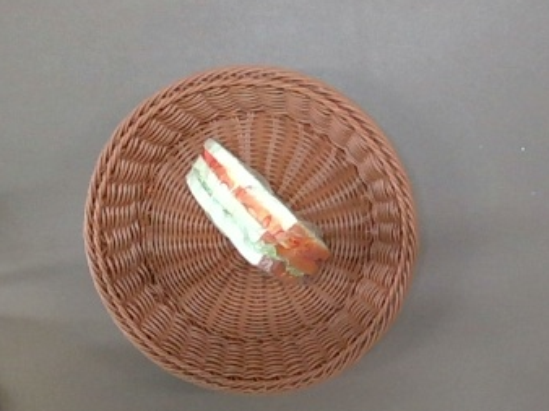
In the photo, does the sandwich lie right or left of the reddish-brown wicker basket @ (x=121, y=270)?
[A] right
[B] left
A
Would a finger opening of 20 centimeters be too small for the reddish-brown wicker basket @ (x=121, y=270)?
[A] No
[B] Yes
B
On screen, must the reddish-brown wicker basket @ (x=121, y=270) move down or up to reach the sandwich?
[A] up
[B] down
A
